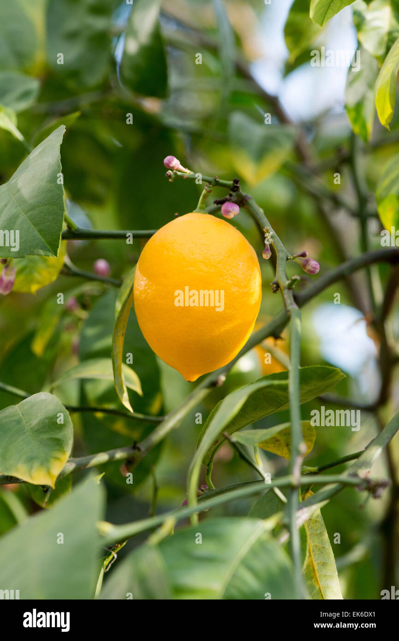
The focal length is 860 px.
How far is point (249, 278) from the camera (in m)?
0.41
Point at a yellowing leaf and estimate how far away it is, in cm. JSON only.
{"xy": [318, 560], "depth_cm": 41.4}
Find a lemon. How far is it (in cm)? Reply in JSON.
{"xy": [198, 293], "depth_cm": 40.2}
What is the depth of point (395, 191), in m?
0.50
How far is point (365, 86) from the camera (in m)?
0.53
